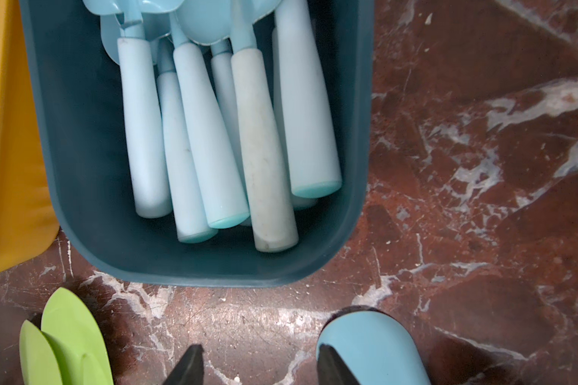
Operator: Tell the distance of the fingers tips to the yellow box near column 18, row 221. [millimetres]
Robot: 186 mm
